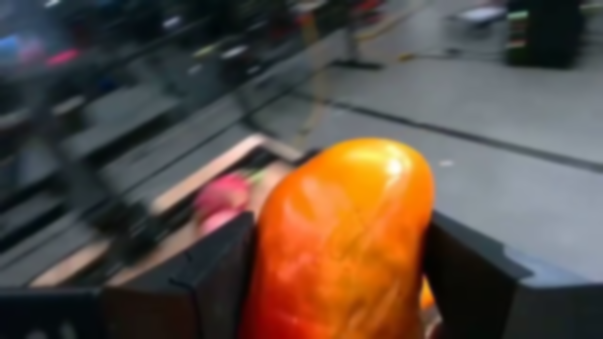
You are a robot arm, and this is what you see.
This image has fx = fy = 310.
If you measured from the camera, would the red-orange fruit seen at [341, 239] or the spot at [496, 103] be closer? The red-orange fruit seen at [341, 239]
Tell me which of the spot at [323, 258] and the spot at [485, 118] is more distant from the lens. The spot at [485, 118]
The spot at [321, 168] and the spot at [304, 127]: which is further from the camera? The spot at [304, 127]
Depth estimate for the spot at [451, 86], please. ~2.47 meters
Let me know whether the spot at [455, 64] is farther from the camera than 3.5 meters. Nope
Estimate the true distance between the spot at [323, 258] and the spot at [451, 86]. ~2.75 meters
